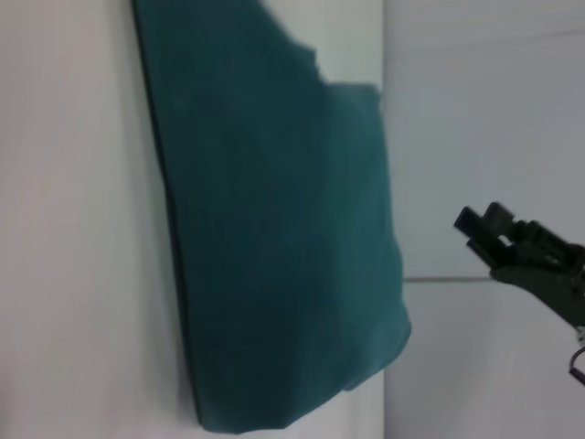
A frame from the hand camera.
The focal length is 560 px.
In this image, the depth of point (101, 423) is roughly 19.0 centimetres.
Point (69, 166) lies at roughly 17.9 centimetres from the camera.
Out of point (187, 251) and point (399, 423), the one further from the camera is point (399, 423).
